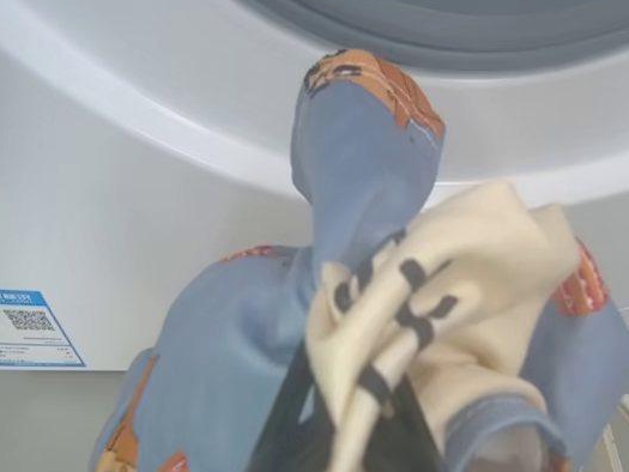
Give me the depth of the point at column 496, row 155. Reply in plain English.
From where the picture was taken, the point at column 496, row 155 is about 29.8 cm away.
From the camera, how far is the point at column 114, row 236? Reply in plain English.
The z-distance from the camera to the point at column 114, row 236 is 32.8 cm.
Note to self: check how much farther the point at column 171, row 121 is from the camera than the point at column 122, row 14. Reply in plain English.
Relative to the camera, the point at column 171, row 121 is deeper than the point at column 122, row 14 by 3.8 cm.
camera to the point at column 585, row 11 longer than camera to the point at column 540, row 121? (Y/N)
N
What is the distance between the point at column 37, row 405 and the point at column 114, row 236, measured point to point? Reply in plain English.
The direct distance between the point at column 37, row 405 and the point at column 114, row 236 works out to 21.3 cm.
